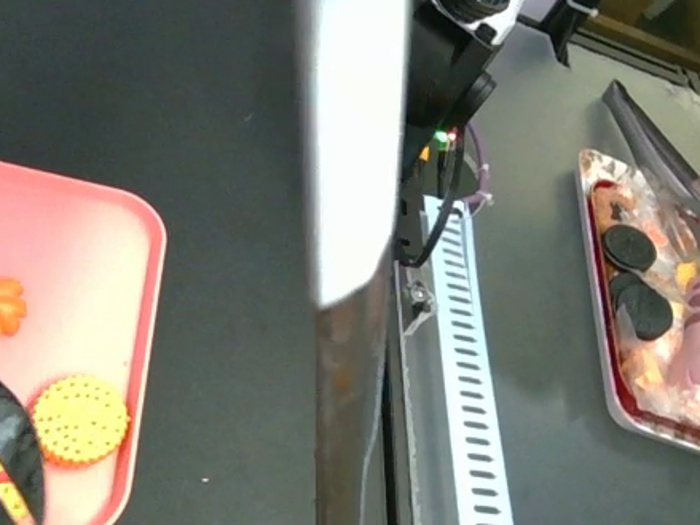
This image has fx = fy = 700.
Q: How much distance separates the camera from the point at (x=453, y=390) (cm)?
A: 47.1 centimetres.
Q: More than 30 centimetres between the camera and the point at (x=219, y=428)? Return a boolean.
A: True
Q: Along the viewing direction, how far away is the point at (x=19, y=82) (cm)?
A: 46.9 centimetres.
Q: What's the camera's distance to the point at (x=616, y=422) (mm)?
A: 511 millimetres.
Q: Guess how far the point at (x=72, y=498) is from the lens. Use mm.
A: 333 millimetres.
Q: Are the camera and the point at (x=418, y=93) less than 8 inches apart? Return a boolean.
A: False
